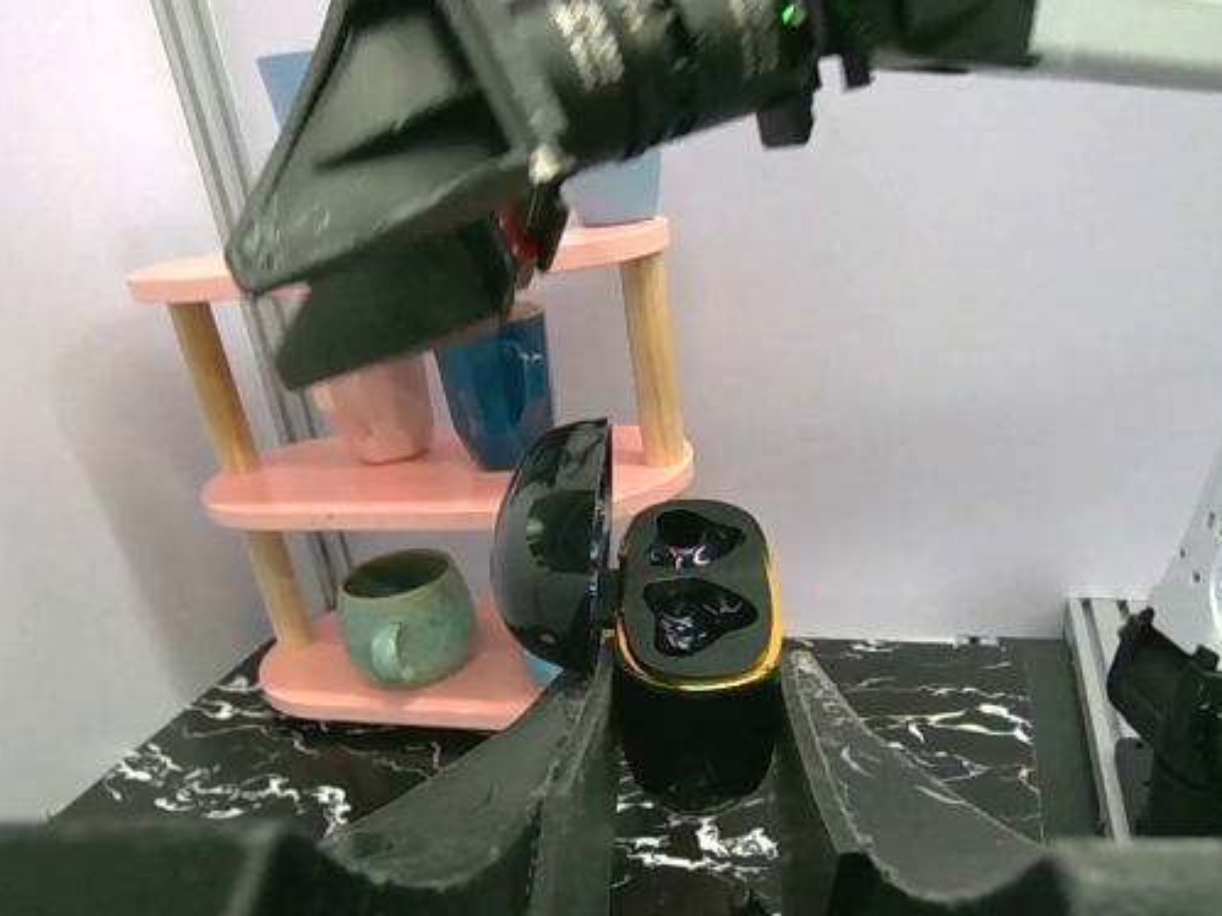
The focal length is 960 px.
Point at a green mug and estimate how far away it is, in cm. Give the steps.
Position in the image: (405, 618)
Edges: (344, 640), (471, 597)
Apparent span = sqrt((471 - 344)^2 + (640 - 597)^2) = 134 px
Real span ≈ 10.2 cm
Depth = focal length * real span / apparent span = 960 * 10.2 / 134 = 73.1 cm
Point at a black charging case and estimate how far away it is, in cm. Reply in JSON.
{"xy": [699, 613], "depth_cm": 13.3}
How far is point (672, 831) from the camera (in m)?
0.630
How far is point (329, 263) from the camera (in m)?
0.238
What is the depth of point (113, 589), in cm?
75.7
